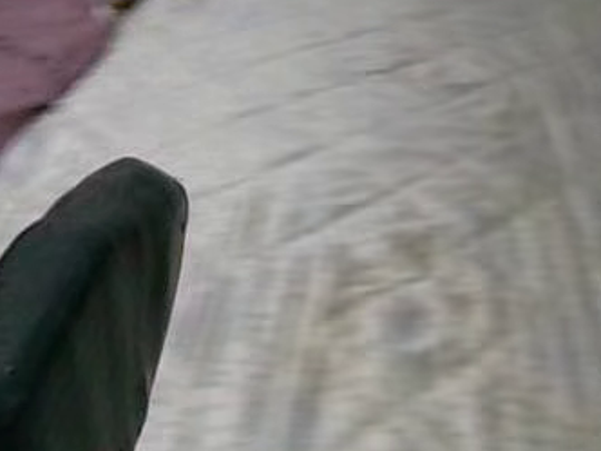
How far does the camera sit from the spot at x=515, y=201?
[A] 136.4 centimetres
[B] 250.7 centimetres
[C] 460.5 centimetres
[D] 74.3 centimetres
D

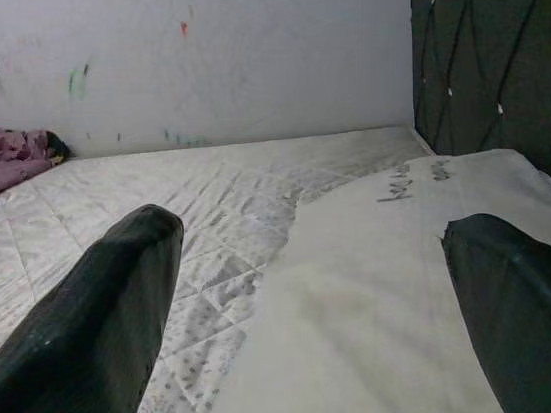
How far does the camera sit from the spot at x=195, y=163?
[A] 80.0 centimetres
[B] 127.0 centimetres
[C] 50.4 centimetres
[D] 31.8 centimetres
B

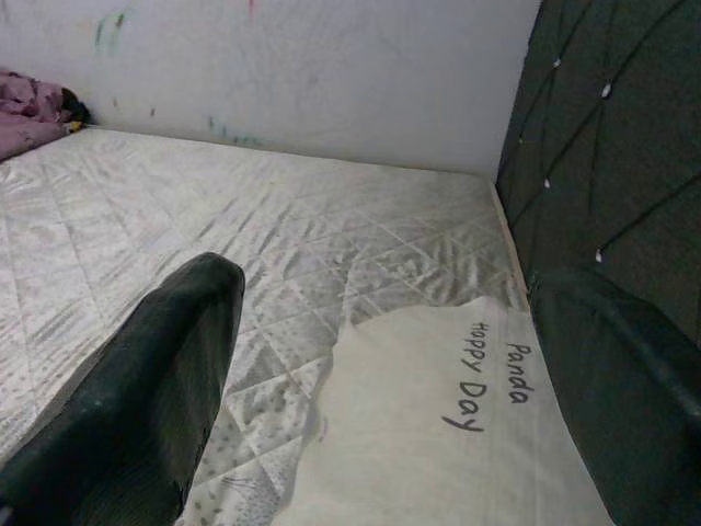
How far does the camera sit from the spot at x=19, y=352?
[A] 234.6 centimetres
[B] 120.5 centimetres
[C] 456.8 centimetres
[D] 61.9 centimetres
D

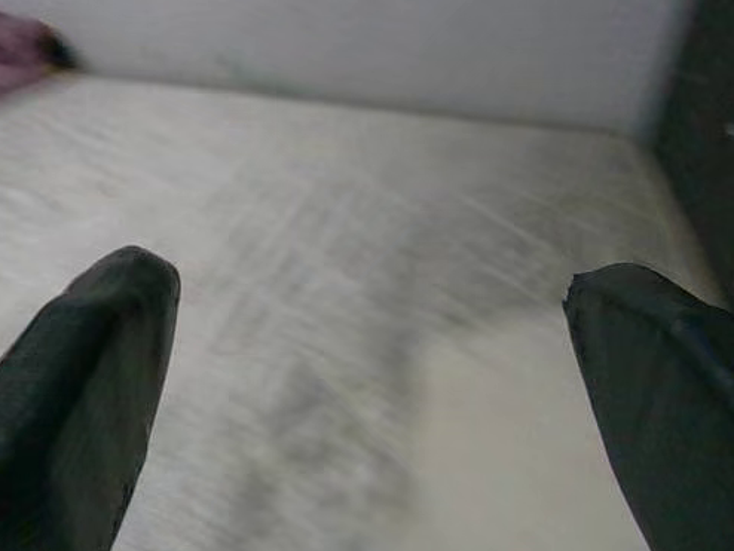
How far does the camera sit from the spot at x=135, y=328?
[A] 12.3 centimetres
[B] 5.0 centimetres
[C] 3.2 centimetres
[D] 7.8 centimetres
D

